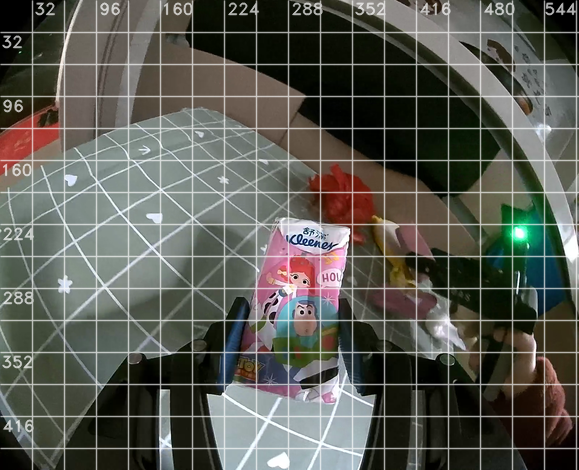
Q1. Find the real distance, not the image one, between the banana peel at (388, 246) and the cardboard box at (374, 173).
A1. 13.0 cm

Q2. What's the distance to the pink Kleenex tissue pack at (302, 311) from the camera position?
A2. 10.5 cm

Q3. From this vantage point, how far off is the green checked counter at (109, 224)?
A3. 13.4 cm

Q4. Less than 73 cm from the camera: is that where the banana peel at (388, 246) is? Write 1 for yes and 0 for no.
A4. 1

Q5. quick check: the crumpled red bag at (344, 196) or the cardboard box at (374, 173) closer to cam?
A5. the crumpled red bag

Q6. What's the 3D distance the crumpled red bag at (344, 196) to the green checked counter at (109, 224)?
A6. 24.5 cm

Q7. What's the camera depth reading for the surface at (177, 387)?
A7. 5.2 cm

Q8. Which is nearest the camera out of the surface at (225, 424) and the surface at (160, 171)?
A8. the surface at (225, 424)

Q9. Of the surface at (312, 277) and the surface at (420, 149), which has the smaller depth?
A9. the surface at (312, 277)

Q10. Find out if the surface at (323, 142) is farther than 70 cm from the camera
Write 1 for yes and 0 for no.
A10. 0

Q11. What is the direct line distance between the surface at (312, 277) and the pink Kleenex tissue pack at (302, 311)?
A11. 2.0 cm

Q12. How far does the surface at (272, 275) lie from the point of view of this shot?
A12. 11.8 cm

